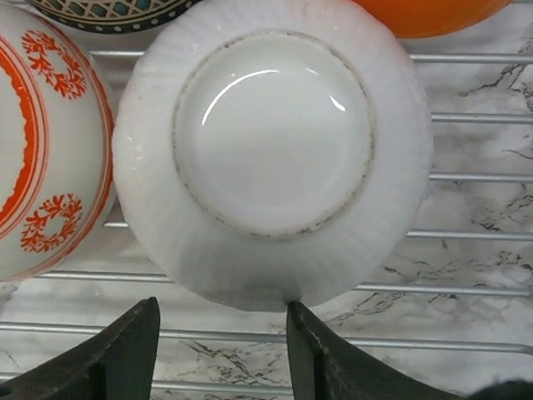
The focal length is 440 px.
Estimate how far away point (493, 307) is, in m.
0.225
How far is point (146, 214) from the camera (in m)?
0.149
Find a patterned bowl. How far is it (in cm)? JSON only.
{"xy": [103, 10], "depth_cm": 15.4}
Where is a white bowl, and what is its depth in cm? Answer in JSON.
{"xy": [274, 139], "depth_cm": 14.0}
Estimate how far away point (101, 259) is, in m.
0.230
